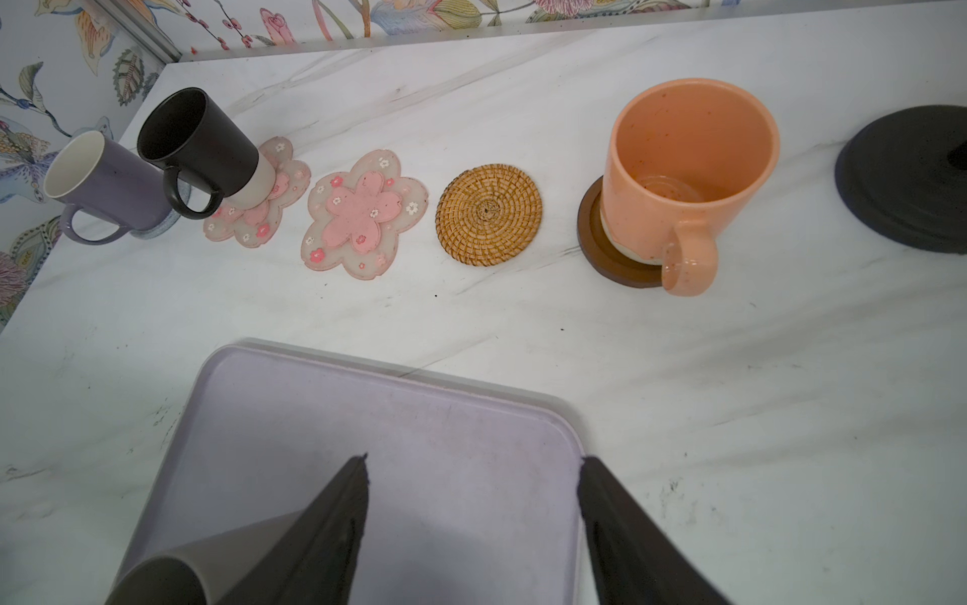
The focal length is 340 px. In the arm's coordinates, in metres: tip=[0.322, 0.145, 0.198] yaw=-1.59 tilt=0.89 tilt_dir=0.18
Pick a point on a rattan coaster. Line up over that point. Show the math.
Rattan coaster: pixel (491, 208)
Spot straight below the gripper: (530, 460)
Offset right in the picture ≈ -0.026 m
Offset up in the picture ≈ 0.212 m
Picture right, in the arm's axes = (cos(yaw), sin(yaw)) = (cos(-1.59), sin(-1.59)) = (-0.019, -1.000)
Picture up, in the arm's axes = (-sin(yaw), cos(yaw)) = (1.000, -0.019)
Move = offset right × picture right + offset up × picture up = -0.026 × (-0.019, -1.000) + 0.212 × (1.000, -0.019) = (0.212, 0.022) m
New position = tip + move = (0.322, 0.145) + (0.212, 0.022) = (0.534, 0.167) m
Length of the move = √(0.212² + 0.022²) = 0.213 m
Already lined up (within 0.02 m)? 0.213 ≥ 0.02, so no
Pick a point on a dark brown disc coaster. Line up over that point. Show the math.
Dark brown disc coaster: pixel (632, 274)
Spot straight below the gripper: (530, 460)
Offset right in the picture ≈ 0.091 m
Offset up in the picture ≈ 0.132 m
Picture right, in the arm's axes = (cos(yaw), sin(yaw)) = (cos(-1.59), sin(-1.59)) = (-0.019, -1.000)
Picture up, in the arm's axes = (-sin(yaw), cos(yaw)) = (1.000, -0.019)
Move = offset right × picture right + offset up × picture up = 0.091 × (-0.019, -1.000) + 0.132 × (1.000, -0.019) = (0.130, -0.094) m
New position = tip + move = (0.322, 0.145) + (0.130, -0.094) = (0.452, 0.051) m
Length of the move = √(0.130² + (-0.094)²) = 0.160 m
Already lined up (within 0.02 m)? 0.160 ≥ 0.02, so no
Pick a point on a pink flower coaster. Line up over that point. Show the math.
Pink flower coaster: pixel (367, 202)
Spot straight below the gripper: (530, 460)
Offset right in the picture ≈ -0.168 m
Offset up in the picture ≈ 0.243 m
Picture right, in the arm's axes = (cos(yaw), sin(yaw)) = (cos(-1.59), sin(-1.59)) = (-0.019, -1.000)
Picture up, in the arm's axes = (-sin(yaw), cos(yaw)) = (1.000, -0.019)
Move = offset right × picture right + offset up × picture up = -0.168 × (-0.019, -1.000) + 0.243 × (1.000, -0.019) = (0.246, 0.163) m
New position = tip + move = (0.322, 0.145) + (0.246, 0.163) = (0.568, 0.308) m
Length of the move = √(0.246² + 0.163²) = 0.295 m
Already lined up (within 0.02 m)? 0.295 ≥ 0.02, so no
